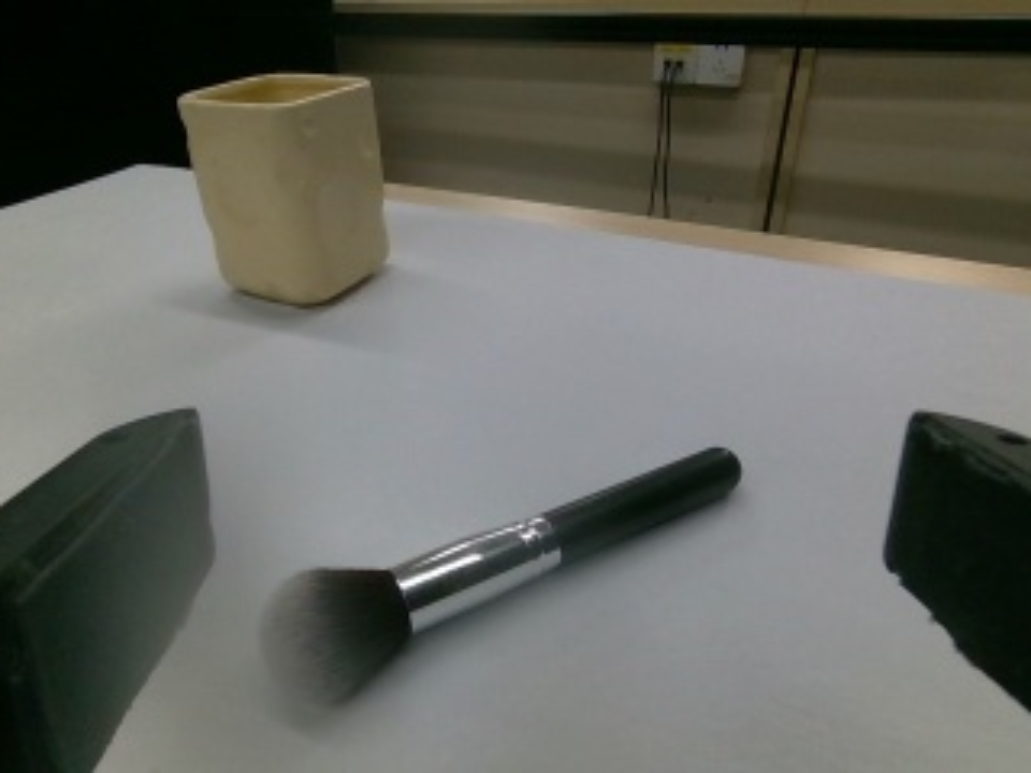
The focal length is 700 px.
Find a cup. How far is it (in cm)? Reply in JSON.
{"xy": [281, 130], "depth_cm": 33.2}
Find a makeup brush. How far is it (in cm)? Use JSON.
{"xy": [343, 613], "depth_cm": 18.3}
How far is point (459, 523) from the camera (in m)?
0.240
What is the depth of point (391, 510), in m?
0.247
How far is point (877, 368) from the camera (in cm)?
31.3
